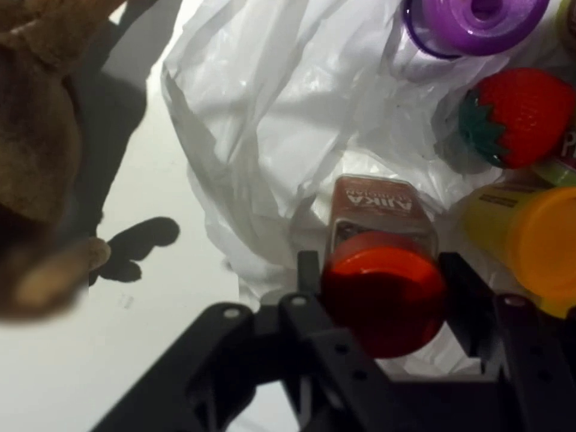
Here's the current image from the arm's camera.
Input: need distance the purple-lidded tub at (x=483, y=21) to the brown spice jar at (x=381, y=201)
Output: approximately 3.1 inches
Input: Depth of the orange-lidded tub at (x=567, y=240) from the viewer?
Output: approximately 7.5 inches
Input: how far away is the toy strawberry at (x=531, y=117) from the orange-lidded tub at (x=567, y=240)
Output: approximately 2.2 inches
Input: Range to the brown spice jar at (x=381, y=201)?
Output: approximately 7.4 inches
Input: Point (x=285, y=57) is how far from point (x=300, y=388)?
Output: approximately 5.4 inches
